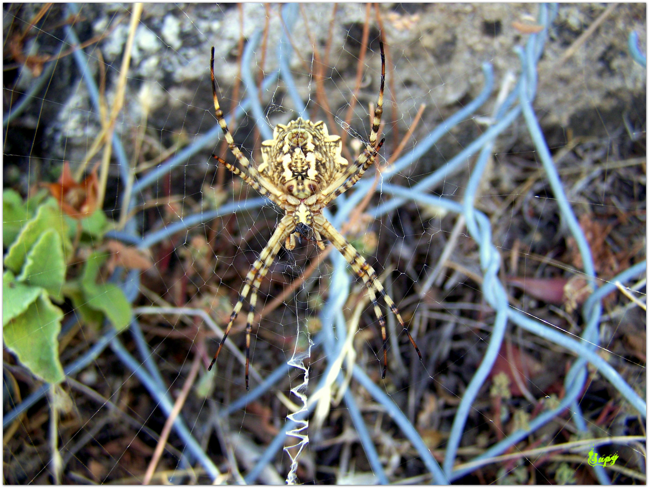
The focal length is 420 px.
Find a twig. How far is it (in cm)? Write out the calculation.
Position in the image: (585, 35)
Opposite edges: (555, 67), (616, 3)
Size in the image = √((616 - 555)² + (67 - 3)²) = 88 px
Physical size ≈ 2.3 cm
Distance from the camera = focal length × physical size / size in the image = 420 × 2.3 / 88 = 11.0 cm
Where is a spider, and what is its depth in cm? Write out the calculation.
Position in the image: (303, 200)
Opposite edges: (298, 119), (382, 376)
Size in the image = √((382 - 298)² + (376 - 119)²) = 270 px
Physical size ≈ 5.4 cm
Distance from the camera = focal length × physical size / size in the image = 420 × 5.4 / 270 = 8.4 cm
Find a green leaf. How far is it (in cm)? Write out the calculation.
Position in the image: (105, 294)
Opposite edges: (86, 261), (124, 327)
Size in the image = √((124 - 86)² + (327 - 261)²) = 76 px
Physical size ≈ 1.7 cm
Distance from the camera = focal length × physical size / size in the image = 420 × 1.7 / 76 = 9.4 cm
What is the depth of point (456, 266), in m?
0.107
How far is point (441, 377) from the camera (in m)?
0.103
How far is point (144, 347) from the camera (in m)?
0.101
